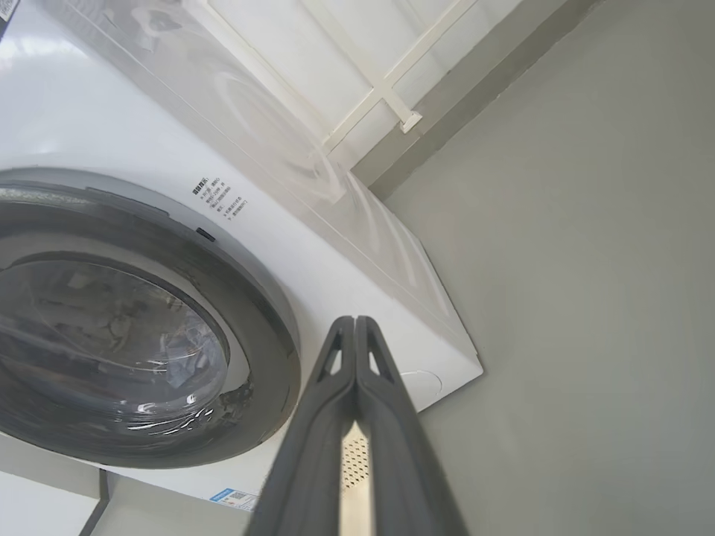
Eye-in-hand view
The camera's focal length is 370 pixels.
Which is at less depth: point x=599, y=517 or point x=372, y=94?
point x=599, y=517
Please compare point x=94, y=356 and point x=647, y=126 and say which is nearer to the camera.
point x=94, y=356
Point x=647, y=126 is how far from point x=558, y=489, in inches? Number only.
24.5
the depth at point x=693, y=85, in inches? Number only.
25.3
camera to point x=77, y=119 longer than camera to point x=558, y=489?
no
